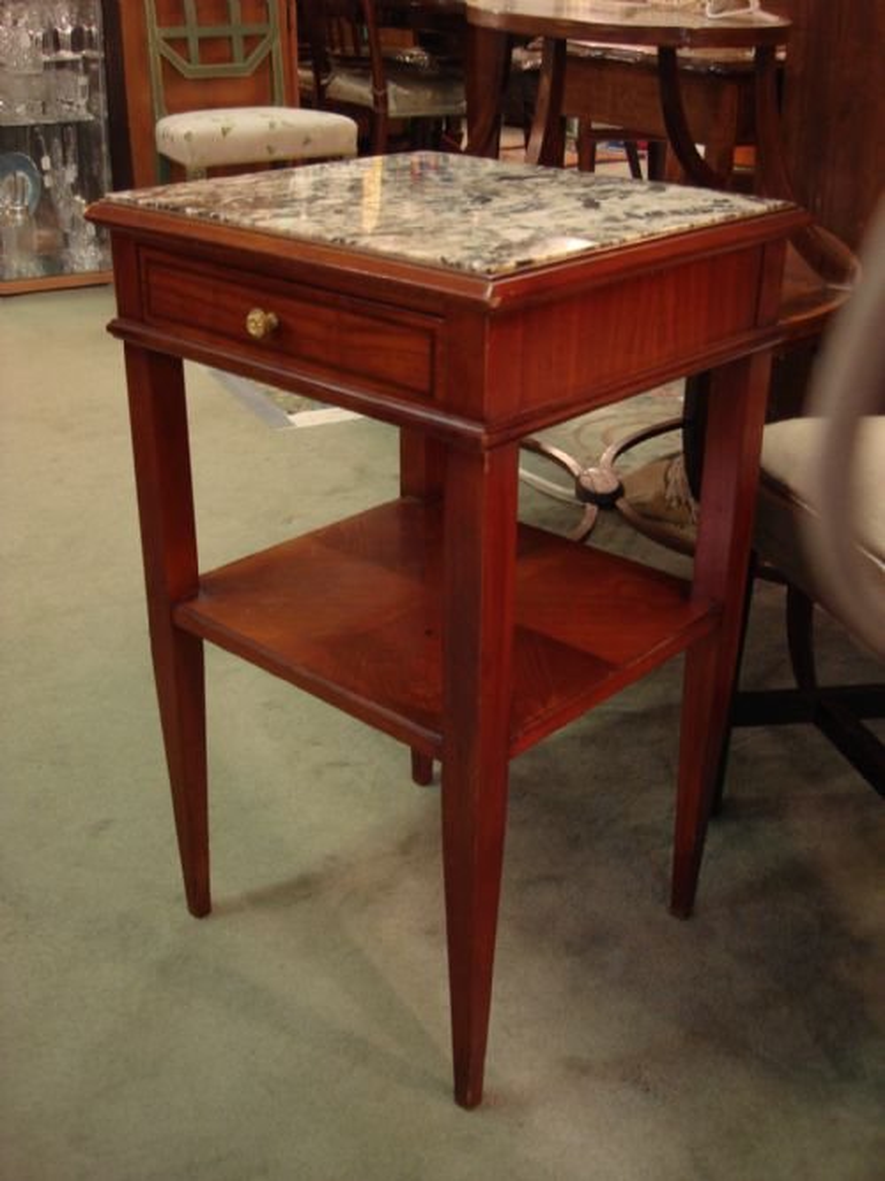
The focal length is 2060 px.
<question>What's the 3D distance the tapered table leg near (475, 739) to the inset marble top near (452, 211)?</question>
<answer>About 0.45 m.</answer>
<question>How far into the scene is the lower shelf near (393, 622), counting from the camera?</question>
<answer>About 1.94 m.</answer>
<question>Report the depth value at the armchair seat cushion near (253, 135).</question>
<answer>About 4.41 m.</answer>
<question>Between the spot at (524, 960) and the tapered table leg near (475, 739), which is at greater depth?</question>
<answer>The spot at (524, 960).</answer>
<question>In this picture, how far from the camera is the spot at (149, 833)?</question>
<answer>About 2.27 m.</answer>
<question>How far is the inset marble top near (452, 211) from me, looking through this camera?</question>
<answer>About 1.76 m.</answer>
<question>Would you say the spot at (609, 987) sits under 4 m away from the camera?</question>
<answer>Yes.</answer>
